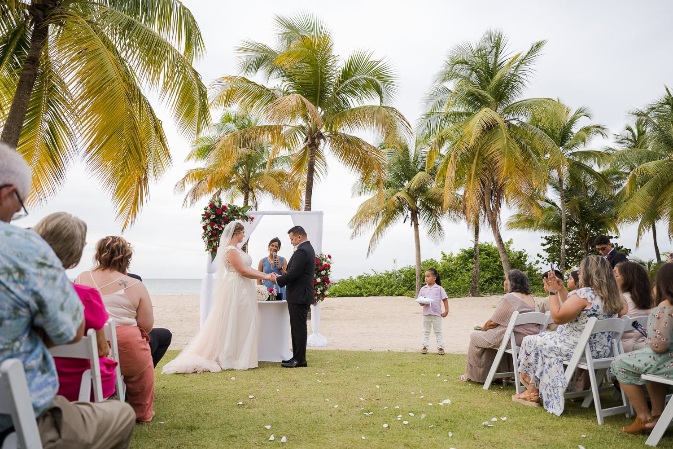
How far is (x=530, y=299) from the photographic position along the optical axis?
5.92m

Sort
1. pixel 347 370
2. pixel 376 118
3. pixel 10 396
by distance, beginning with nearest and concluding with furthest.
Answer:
pixel 10 396 < pixel 347 370 < pixel 376 118

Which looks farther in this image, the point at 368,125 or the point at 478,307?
the point at 478,307

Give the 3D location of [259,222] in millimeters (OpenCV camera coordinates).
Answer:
(-1650, -43, 9859)

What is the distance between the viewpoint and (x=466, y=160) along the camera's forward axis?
18.0 metres

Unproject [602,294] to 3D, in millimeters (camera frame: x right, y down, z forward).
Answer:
(2562, 671, 4449)

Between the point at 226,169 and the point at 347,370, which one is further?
the point at 226,169

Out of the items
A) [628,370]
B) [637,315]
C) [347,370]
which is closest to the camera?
[628,370]

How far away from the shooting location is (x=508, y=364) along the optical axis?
604cm

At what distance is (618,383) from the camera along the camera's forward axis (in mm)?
5148

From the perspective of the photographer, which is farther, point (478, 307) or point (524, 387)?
point (478, 307)

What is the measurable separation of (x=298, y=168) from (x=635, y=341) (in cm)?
1197

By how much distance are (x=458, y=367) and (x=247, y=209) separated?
15.6 ft

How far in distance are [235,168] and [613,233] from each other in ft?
70.1

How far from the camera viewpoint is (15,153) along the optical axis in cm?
191

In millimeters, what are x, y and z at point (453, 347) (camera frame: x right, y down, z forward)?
(2509, 2624, 9891)

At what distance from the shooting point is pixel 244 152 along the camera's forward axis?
21.2 m

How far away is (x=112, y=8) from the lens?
22.7 ft

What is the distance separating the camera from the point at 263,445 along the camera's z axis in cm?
371

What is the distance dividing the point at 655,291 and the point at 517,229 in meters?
26.0

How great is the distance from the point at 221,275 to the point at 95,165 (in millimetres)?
2386

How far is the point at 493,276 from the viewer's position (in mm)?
25859

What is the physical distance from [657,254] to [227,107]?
26.5 metres
